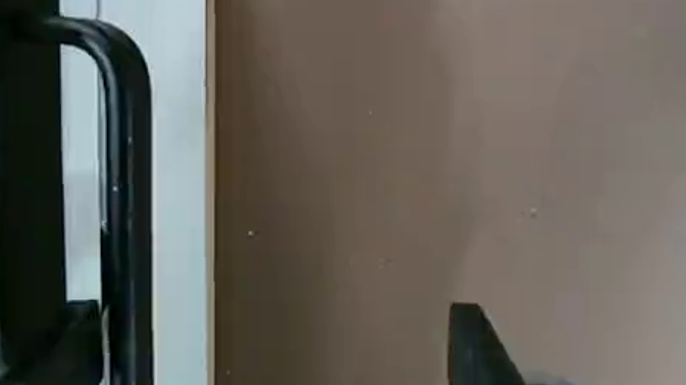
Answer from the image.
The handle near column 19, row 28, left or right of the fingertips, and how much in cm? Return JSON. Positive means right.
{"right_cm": -6.1}

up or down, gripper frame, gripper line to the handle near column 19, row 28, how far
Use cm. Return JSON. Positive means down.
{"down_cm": -7.4}

